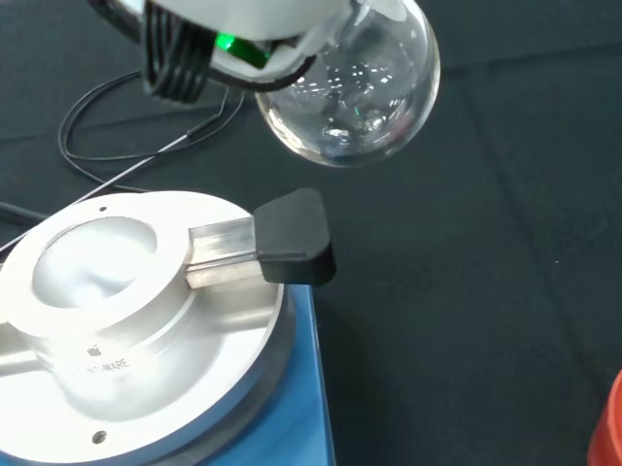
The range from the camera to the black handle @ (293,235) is 238 millimetres.
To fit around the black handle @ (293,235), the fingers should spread 30 millimetres.
